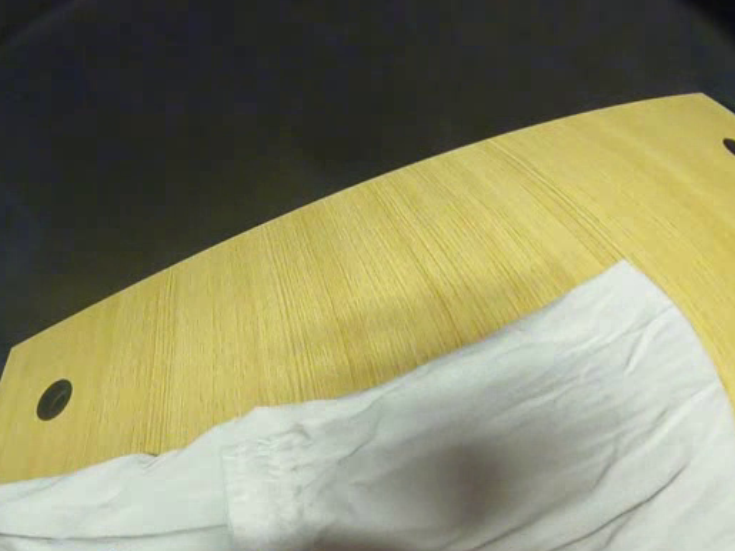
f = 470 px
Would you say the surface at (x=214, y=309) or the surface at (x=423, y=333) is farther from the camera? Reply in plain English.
It's the surface at (x=214, y=309).
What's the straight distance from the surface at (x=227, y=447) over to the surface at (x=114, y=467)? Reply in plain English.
It comes to 97 millimeters.
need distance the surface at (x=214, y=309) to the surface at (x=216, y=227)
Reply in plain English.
~105 millimeters
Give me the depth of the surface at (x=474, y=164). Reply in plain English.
Its depth is about 450 millimeters.
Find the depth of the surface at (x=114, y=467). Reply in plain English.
Estimated at 270 millimeters.
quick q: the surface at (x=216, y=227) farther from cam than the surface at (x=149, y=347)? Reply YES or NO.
YES
